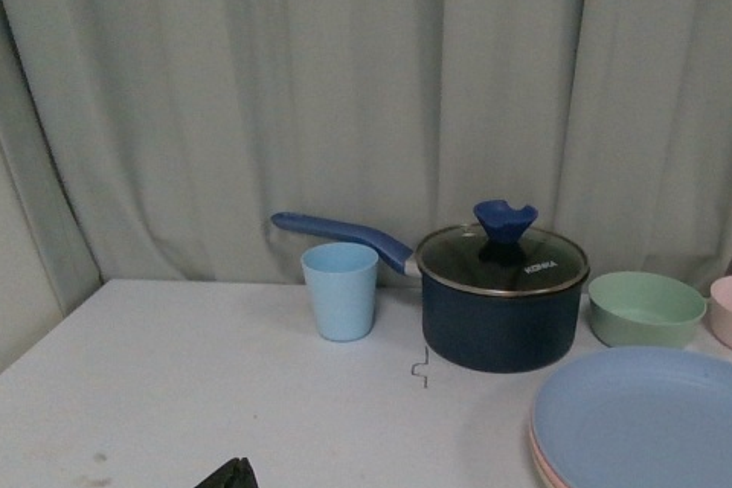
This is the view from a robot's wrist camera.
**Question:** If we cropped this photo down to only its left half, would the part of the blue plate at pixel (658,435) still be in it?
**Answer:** no

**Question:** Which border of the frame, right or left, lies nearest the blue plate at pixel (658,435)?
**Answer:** right

